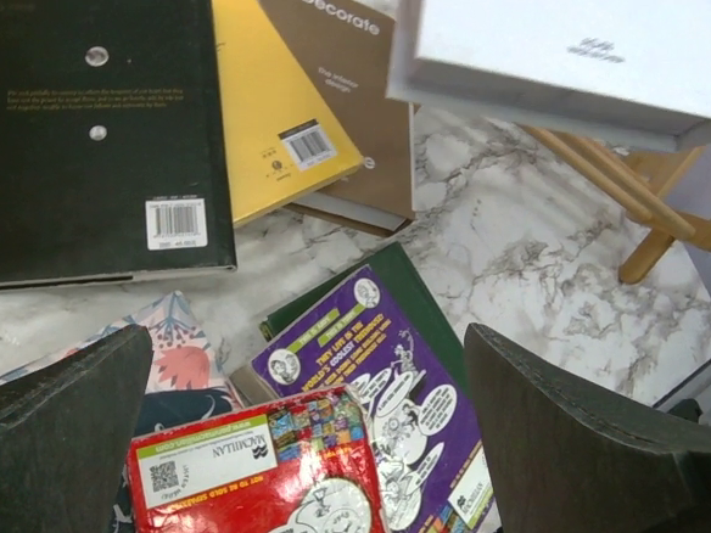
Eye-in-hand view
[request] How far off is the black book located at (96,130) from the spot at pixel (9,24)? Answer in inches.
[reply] Approximately 3.9 inches.
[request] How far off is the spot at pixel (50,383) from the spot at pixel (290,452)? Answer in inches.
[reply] Approximately 8.0 inches.
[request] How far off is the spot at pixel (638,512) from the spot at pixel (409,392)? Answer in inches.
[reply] Approximately 12.7 inches.
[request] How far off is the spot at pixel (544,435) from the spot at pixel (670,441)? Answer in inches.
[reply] Approximately 1.1 inches.
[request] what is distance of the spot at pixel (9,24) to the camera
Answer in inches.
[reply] Approximately 13.1 inches.
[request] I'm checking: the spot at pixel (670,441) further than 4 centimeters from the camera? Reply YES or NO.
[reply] YES.
